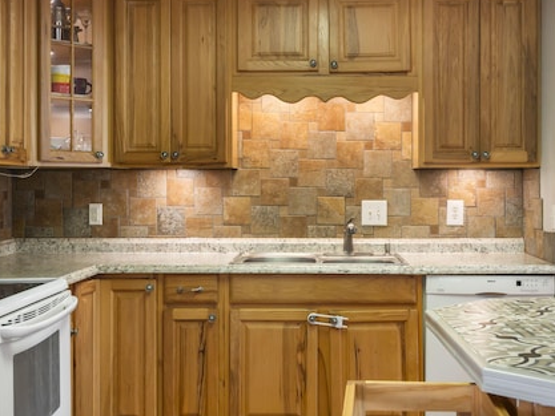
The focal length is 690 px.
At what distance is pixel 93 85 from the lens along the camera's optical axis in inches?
140

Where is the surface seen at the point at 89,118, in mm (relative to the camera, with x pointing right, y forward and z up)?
(-947, 3563, 452)

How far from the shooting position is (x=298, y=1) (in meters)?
3.51

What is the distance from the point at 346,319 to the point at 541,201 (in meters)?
1.18

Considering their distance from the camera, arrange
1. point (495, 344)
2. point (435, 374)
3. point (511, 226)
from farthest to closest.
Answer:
point (511, 226) > point (435, 374) > point (495, 344)

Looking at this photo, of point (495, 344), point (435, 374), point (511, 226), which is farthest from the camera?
point (511, 226)

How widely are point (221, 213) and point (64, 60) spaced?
1.13 m

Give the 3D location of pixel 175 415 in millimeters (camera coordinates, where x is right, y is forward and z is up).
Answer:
(-484, 3328, -984)

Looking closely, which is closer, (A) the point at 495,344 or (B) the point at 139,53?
(A) the point at 495,344

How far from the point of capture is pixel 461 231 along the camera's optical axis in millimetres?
3787

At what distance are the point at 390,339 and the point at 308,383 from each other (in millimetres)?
438

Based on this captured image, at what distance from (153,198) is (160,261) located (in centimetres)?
53

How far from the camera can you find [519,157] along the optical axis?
3.45 m

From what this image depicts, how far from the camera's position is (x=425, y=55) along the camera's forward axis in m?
3.48

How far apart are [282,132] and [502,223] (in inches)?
51.7

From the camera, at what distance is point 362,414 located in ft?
5.32

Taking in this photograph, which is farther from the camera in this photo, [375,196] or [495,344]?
[375,196]

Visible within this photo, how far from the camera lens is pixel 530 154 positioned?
3456 millimetres

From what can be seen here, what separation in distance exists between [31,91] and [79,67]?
0.29m

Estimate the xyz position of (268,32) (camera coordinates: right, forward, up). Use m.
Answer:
(-0.05, 3.53, 0.89)

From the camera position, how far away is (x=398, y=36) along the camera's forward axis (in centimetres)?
349

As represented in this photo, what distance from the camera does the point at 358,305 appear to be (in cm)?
324
